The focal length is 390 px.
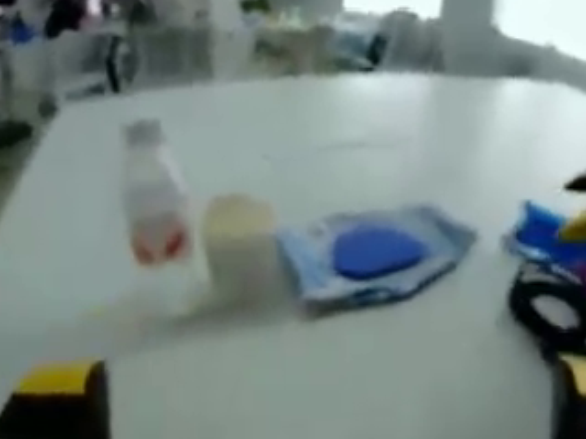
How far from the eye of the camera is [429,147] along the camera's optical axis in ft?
2.343

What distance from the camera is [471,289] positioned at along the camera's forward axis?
36.8cm

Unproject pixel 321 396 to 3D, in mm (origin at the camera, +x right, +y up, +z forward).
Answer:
(19, -132, 269)

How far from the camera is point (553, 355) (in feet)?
0.908

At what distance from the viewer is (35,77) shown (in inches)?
99.89

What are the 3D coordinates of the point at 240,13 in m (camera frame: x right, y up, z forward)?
(-0.548, 2.016, 3.434)

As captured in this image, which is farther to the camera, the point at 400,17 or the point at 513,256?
the point at 400,17

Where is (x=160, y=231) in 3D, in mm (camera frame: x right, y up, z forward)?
(-102, -10, 286)

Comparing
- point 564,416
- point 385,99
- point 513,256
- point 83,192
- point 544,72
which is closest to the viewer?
point 564,416

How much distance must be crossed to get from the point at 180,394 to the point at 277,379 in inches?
2.98

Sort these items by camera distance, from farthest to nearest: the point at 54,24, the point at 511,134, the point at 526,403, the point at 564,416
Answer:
the point at 54,24
the point at 511,134
the point at 526,403
the point at 564,416

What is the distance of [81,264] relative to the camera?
38.7 cm

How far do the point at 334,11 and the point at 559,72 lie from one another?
326.5cm

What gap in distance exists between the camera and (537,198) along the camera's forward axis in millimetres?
544

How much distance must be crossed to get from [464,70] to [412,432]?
190.0cm

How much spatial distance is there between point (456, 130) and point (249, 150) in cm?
47.7

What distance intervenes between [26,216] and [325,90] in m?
0.843

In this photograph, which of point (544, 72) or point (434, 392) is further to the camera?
point (544, 72)

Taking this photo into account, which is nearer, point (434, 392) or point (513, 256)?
point (434, 392)

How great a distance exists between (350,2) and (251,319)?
4840 mm

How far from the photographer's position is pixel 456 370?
283mm

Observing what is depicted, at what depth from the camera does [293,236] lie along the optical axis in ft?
1.345

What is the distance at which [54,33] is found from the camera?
6.528 feet
